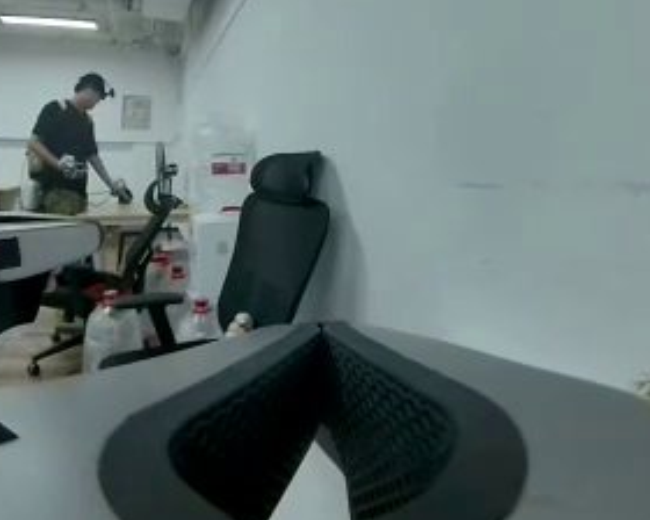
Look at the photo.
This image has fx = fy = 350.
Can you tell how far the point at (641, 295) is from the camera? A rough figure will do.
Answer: 373 mm.
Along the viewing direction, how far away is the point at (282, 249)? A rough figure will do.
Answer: 1045 mm.
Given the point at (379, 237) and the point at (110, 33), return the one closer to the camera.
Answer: The point at (379, 237).
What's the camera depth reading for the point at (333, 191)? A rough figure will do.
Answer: 1003 mm.
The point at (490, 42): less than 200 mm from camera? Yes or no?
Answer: No.
